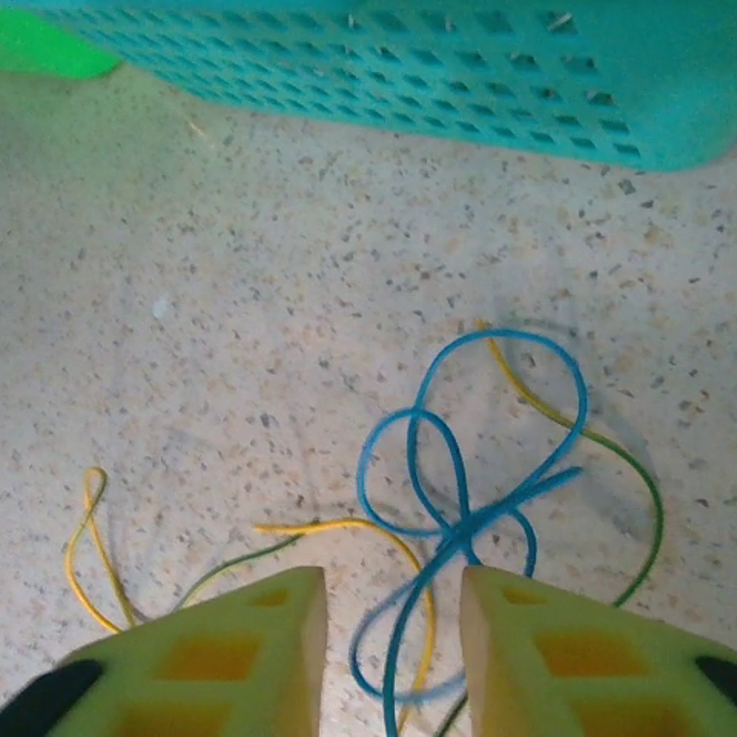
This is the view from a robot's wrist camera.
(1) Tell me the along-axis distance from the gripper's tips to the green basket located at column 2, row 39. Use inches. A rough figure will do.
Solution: 9 in
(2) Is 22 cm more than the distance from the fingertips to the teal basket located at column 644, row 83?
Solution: yes
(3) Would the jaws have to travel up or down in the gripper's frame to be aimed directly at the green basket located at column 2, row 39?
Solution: up
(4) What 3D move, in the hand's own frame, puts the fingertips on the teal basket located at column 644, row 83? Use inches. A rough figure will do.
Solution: 2 in right, 3 in up, 2 in forward
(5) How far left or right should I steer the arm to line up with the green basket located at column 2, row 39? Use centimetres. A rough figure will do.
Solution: 16 cm left
